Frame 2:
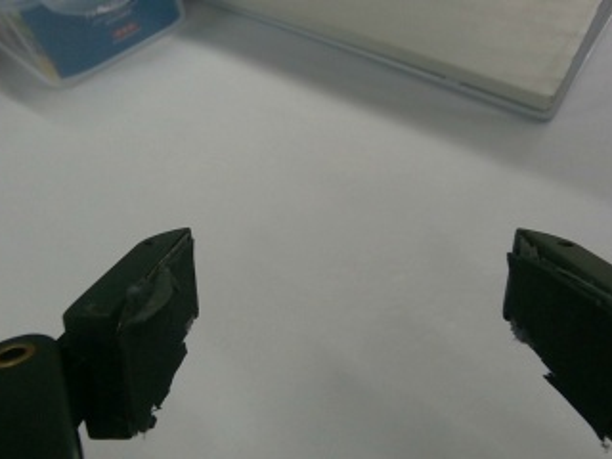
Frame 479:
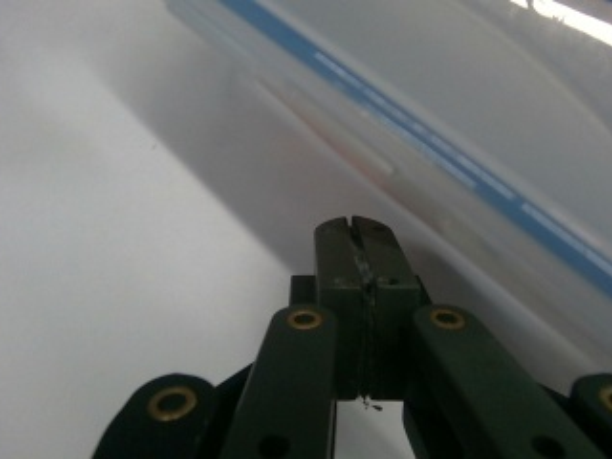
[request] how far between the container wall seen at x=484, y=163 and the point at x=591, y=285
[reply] 48 mm
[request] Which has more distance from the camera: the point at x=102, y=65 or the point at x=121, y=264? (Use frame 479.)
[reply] the point at x=102, y=65
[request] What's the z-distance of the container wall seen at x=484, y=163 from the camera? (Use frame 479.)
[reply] 129 mm
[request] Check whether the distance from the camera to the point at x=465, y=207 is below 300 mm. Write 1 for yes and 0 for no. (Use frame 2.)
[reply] 1
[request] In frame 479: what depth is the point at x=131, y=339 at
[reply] 118 mm
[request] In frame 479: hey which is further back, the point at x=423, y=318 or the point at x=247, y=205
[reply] the point at x=247, y=205
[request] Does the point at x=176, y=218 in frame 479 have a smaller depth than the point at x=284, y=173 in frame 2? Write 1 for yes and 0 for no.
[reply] 1
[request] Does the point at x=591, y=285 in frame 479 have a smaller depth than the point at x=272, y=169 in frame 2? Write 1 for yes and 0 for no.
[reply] 1
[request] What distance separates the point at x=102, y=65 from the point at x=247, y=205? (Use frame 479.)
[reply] 90 mm
